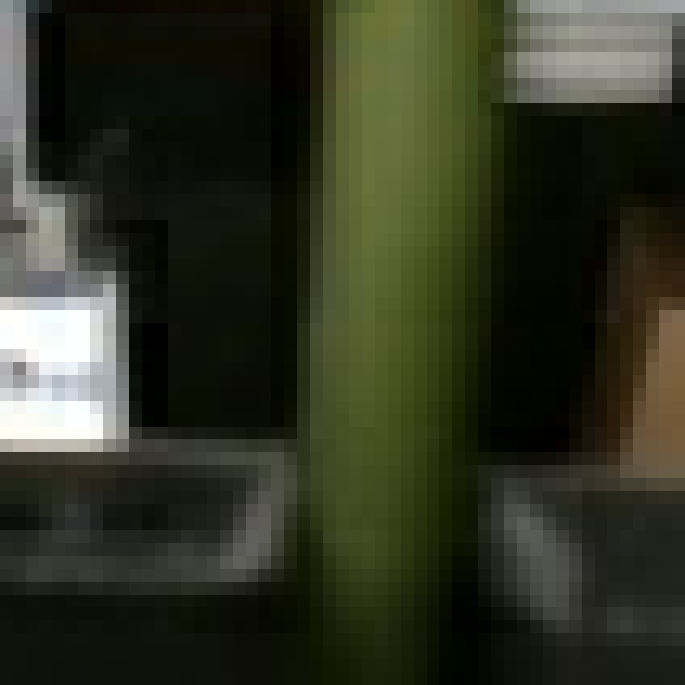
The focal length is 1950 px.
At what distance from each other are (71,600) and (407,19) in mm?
21

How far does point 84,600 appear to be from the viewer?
63 mm

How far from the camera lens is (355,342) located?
6.5cm

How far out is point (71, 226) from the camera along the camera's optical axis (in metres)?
0.456

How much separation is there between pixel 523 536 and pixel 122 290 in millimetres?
389

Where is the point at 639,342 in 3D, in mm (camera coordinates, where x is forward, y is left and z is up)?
(1134, -171, 0)

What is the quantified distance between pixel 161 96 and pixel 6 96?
0.141 m

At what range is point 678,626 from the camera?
64 mm

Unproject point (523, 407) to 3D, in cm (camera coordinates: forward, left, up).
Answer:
(142.4, -13.1, -4.7)

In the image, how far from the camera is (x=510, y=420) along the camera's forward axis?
4.707ft

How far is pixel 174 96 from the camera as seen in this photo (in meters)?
0.307

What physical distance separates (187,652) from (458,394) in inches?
0.52

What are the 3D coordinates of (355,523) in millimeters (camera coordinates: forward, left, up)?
(68, 0, -6)

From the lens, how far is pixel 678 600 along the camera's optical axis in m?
0.065

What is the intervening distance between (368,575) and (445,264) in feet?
0.038

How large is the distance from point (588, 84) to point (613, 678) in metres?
1.109

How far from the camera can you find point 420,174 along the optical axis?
0.063 meters

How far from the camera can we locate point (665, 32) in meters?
1.135
